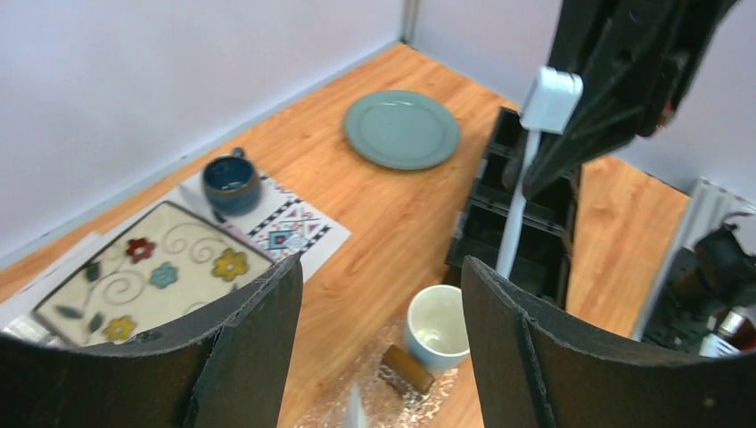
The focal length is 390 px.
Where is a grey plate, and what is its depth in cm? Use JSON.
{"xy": [400, 127], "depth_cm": 75.0}
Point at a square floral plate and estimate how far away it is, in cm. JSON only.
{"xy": [174, 263], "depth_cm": 52.8}
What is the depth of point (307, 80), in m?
0.811
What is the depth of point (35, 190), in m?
0.521
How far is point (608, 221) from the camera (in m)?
0.667
